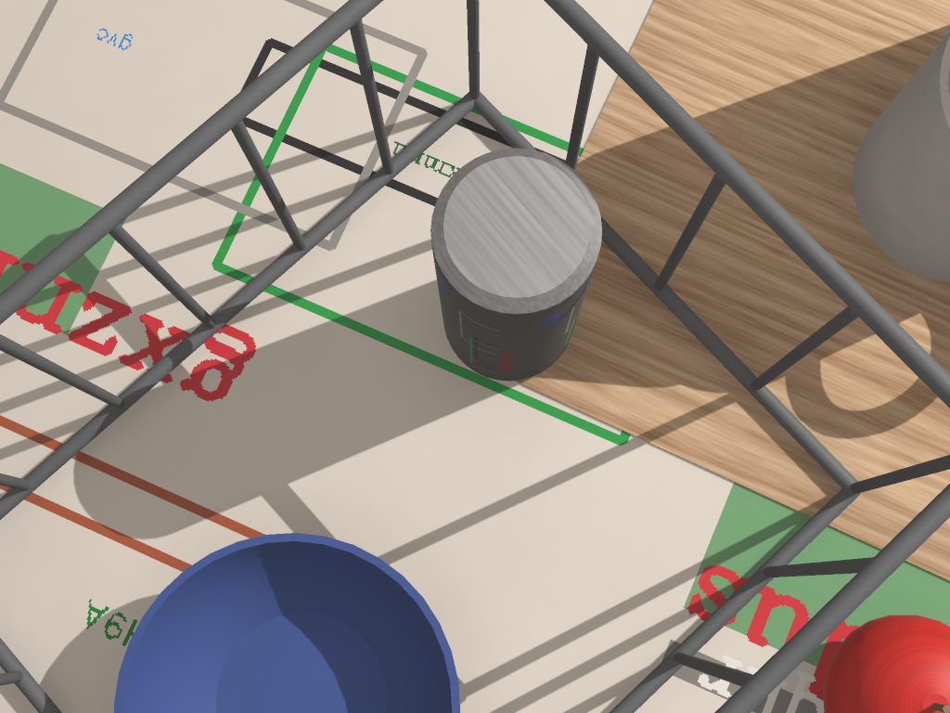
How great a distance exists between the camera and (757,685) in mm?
343

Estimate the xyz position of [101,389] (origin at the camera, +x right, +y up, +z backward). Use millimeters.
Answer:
(-141, -12, -478)

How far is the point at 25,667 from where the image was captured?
1.631ft

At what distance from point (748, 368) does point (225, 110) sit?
0.241 metres

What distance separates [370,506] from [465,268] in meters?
0.154

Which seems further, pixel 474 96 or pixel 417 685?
pixel 474 96

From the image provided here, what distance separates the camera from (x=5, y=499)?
19.71 inches

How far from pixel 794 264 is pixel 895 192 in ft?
0.178

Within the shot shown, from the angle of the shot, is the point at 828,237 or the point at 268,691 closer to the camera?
the point at 268,691

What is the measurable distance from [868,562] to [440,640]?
6.46 inches

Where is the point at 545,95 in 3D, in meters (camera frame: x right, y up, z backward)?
(0.030, 0.111, -0.539)

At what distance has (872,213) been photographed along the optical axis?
51.3 cm

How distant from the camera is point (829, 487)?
0.507 meters

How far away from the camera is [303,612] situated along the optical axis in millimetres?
495

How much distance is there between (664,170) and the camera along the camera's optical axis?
1.743 ft

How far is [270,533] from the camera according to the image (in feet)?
1.660

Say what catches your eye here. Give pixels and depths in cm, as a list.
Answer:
- can (513, 260): 38.6 cm

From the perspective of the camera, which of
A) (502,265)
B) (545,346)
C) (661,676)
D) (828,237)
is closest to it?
(502,265)
